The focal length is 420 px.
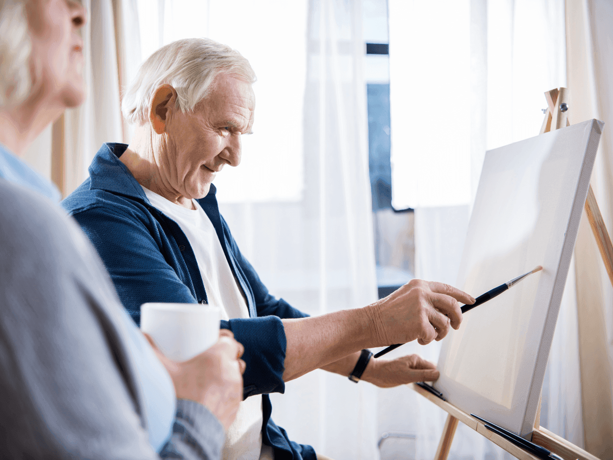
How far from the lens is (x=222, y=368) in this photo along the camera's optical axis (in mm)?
461

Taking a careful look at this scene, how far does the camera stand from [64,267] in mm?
301

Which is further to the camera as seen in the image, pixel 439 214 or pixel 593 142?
pixel 439 214

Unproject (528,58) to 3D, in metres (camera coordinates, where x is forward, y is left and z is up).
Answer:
(1.88, -0.98, 0.76)

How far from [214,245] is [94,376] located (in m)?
0.80

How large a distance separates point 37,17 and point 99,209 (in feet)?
1.54

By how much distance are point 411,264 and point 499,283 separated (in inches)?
36.9

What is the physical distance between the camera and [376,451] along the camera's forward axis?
177cm

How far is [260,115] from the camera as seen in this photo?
1.79 metres

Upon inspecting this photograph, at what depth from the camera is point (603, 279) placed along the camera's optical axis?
6.01 feet

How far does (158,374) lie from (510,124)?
191 centimetres

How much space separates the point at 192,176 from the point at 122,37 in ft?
3.48

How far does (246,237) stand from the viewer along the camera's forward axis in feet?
5.84

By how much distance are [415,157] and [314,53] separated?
2.08 feet

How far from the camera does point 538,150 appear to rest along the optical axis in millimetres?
1084

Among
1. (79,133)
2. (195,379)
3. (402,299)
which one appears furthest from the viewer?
(79,133)

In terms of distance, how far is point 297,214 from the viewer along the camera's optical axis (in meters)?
1.84

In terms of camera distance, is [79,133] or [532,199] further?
[79,133]

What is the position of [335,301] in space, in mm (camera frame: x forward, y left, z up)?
(1868, -130, -321)

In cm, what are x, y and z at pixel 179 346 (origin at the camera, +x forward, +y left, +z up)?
(45, 14, -13)

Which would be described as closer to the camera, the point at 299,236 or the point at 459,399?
the point at 459,399

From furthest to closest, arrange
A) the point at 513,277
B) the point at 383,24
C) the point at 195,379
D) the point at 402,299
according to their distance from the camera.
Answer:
the point at 383,24
the point at 513,277
the point at 402,299
the point at 195,379

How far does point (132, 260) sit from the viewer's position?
74 cm
